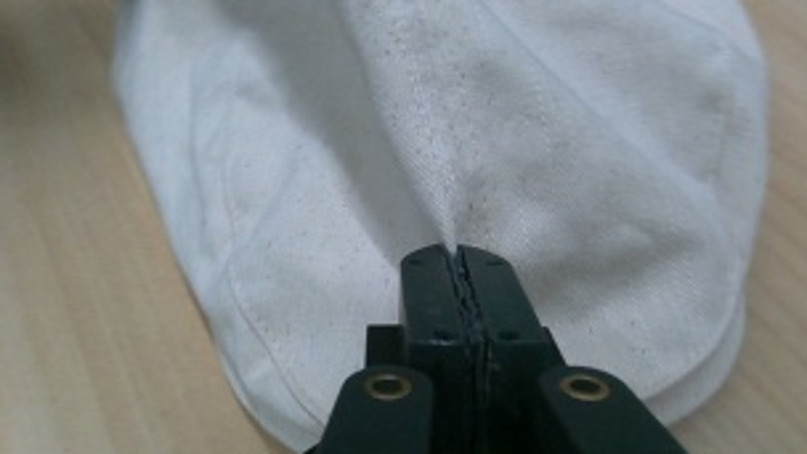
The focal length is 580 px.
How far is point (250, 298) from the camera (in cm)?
14.0
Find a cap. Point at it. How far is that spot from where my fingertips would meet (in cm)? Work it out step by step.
Where the fingertips would meet: at (445, 290), depth ≈ 11.2 cm
Cap: at (476, 110), depth ≈ 12.5 cm
Forward = object depth - fingertip depth = 12.5 - 11.2 = 1.3 cm
Right of the fingertips ≈ 0.8 cm
Down from the fingertips ≈ -3.8 cm
Straight-line distance = √(forward² + right² + down²) = √(1.3² + 0.8² + (-3.8)²) = 4.1 cm
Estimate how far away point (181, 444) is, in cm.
15.0
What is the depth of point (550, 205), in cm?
12.8
